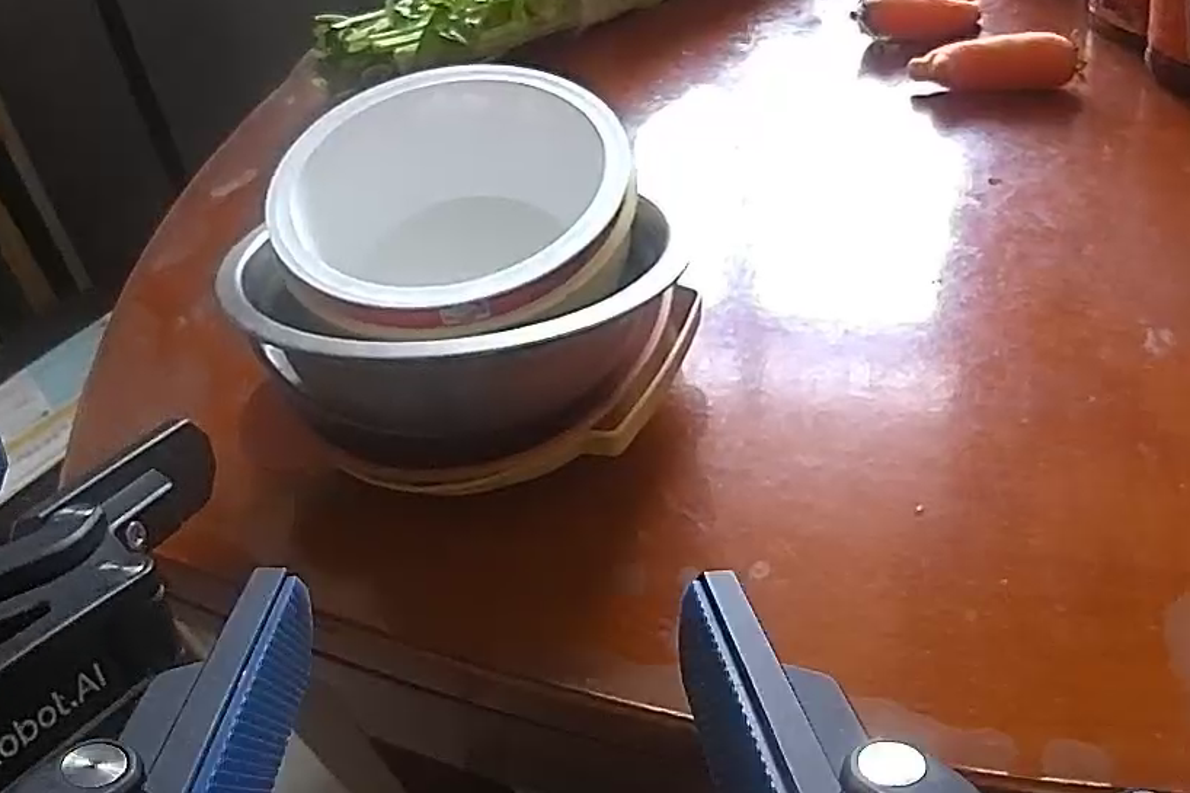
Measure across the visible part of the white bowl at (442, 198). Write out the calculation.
True size ≈ 10.8 cm
Opposite edges: (269, 236), (632, 157)
Size in pixels = sqrt((632 - 269)^2 + (236 - 157)^2) = 371 px
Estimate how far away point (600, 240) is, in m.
0.24
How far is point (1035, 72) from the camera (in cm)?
41.7
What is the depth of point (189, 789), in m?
0.07
